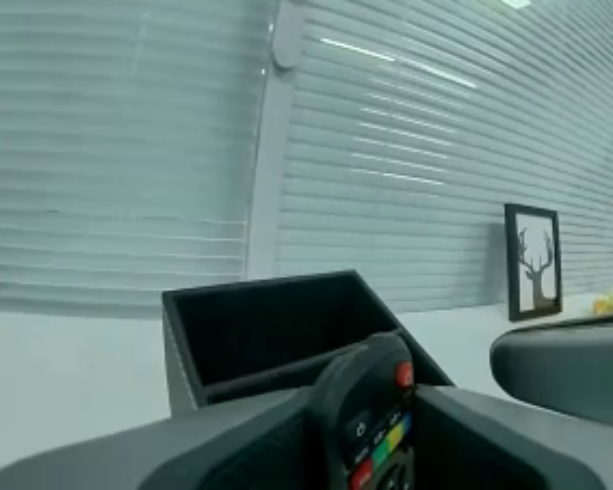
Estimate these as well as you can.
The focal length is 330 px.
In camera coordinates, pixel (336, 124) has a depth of 41 cm.
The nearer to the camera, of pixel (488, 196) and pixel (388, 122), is pixel (388, 122).
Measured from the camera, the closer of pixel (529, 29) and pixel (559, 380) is pixel (559, 380).
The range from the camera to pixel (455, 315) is 53 cm.
